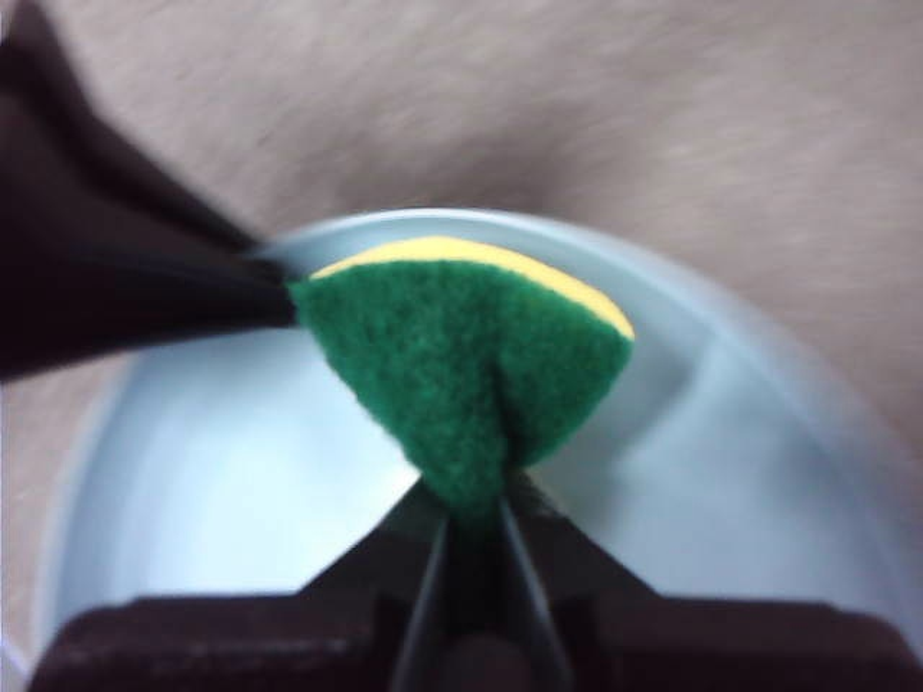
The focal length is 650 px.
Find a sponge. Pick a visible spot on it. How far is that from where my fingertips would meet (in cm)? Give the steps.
Where the fingertips would meet: pixel (472, 469), depth ≈ 13.4 cm
Sponge: pixel (470, 362), depth ≈ 13.8 cm
Forward = object depth − fingertip depth = 13.8 − 13.4 = 0.4 cm
Right of the fingertips ≈ 0.0 cm
Down from the fingertips ≈ -2.2 cm
Straight-line distance = √(forward² + right² + down²) = √(0.4² + 0.0² + (-2.2)²) = 2.2 cm
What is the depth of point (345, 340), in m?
0.15
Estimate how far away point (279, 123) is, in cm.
33.9
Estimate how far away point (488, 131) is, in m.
0.31
